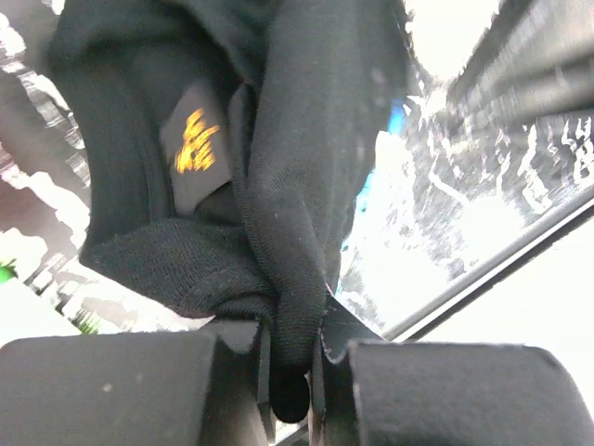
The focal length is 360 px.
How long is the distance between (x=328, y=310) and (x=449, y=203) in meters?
0.312

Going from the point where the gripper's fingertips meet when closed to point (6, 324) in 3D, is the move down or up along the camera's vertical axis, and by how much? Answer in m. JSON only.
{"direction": "down", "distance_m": 0.061}

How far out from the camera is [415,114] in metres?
0.327

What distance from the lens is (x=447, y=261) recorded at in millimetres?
395

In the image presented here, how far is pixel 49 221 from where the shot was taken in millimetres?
287

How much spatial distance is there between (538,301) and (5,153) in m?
0.565

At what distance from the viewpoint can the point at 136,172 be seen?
26.5 cm

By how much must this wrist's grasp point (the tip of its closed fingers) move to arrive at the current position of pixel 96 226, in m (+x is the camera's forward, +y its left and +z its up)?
(0.102, 0.139, 0.019)

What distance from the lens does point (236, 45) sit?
25.2 centimetres

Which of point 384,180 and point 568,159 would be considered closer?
point 384,180

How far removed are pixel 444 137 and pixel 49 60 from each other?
0.327 meters

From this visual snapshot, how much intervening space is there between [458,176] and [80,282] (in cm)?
36.6

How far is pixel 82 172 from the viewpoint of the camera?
11.01 inches

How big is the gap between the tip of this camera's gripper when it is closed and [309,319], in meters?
0.048

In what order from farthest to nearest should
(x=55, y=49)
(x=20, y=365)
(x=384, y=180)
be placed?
(x=384, y=180) > (x=55, y=49) > (x=20, y=365)

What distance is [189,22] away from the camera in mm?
260

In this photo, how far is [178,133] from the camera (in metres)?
0.266

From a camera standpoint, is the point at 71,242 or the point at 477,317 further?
the point at 477,317

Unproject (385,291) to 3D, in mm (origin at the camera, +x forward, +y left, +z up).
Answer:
(389, -94, -70)

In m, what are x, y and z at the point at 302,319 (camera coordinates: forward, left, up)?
(0.102, -0.001, -0.026)

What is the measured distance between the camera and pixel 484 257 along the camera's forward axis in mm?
406

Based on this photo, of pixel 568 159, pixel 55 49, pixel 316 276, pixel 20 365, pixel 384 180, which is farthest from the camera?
pixel 568 159

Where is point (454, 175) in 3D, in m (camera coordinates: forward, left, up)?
(0.359, -0.155, 0.051)

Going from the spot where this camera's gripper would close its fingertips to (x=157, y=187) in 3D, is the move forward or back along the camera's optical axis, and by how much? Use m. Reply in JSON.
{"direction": "forward", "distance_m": 0.113}

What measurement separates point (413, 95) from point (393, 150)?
5.0 centimetres

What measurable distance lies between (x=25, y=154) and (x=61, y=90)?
2.20 inches
